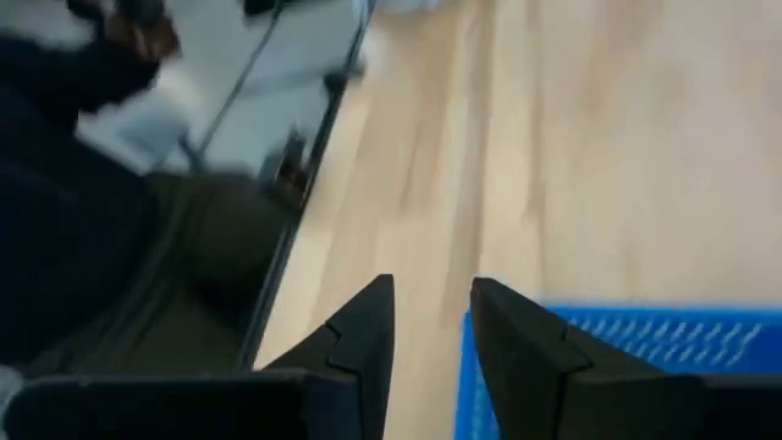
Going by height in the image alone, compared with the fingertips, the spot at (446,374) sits lower.
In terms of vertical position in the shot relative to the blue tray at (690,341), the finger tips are further up.
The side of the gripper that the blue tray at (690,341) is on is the right.
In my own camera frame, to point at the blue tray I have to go down.
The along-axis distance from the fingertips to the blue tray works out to 7.0 cm.
